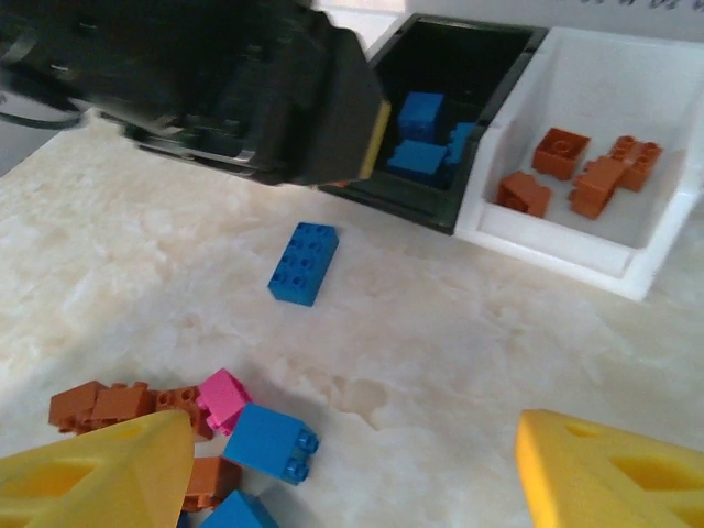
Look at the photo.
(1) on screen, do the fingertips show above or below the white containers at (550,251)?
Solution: below
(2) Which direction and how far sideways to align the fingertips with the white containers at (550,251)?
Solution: 12.6 cm right
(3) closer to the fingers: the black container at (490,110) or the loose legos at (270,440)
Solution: the loose legos
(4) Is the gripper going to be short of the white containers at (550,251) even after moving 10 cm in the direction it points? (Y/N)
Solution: Y
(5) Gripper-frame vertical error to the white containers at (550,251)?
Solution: 3.6 cm down
